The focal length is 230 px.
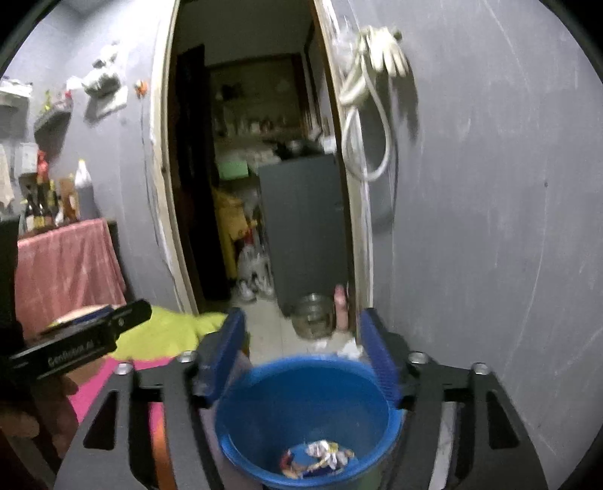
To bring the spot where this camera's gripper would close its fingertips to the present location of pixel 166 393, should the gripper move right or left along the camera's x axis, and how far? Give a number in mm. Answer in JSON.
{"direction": "left", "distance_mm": 46}

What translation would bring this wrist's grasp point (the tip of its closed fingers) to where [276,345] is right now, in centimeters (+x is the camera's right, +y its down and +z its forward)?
(-11.3, 42.1, 93.3)

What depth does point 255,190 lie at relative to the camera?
1.872 m

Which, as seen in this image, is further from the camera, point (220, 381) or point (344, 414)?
point (344, 414)

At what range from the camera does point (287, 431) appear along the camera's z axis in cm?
40.0

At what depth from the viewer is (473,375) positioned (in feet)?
0.197

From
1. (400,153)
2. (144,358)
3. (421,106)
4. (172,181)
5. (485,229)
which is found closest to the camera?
(144,358)

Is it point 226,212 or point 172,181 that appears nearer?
point 172,181

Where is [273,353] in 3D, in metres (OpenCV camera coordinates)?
(-0.118, 0.477, 1.005)

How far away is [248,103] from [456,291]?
2.119 metres

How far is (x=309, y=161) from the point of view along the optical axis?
1.103m

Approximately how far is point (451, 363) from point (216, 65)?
264.1cm

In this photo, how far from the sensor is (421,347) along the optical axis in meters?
0.671

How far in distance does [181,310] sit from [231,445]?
2.325ft

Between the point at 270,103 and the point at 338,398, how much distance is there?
2175 millimetres

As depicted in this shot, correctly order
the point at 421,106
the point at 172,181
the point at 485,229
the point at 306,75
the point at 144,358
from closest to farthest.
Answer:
1. the point at 144,358
2. the point at 485,229
3. the point at 421,106
4. the point at 172,181
5. the point at 306,75

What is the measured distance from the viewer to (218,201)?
63.77 inches

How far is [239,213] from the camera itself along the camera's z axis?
1.702 m

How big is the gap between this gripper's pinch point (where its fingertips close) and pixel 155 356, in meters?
0.283

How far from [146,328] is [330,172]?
1.056m

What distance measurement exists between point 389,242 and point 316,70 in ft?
5.097

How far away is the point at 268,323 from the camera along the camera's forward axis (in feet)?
4.162

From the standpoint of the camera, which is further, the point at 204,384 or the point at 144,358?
the point at 144,358

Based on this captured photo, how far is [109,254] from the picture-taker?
62.4 cm

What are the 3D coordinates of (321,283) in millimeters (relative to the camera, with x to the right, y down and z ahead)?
(121, 174, 1249)

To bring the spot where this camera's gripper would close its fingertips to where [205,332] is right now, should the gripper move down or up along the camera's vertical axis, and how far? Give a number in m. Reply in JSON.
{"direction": "down", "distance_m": 0.086}

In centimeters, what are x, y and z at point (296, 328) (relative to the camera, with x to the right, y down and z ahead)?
(-1.1, 37.6, 109.2)
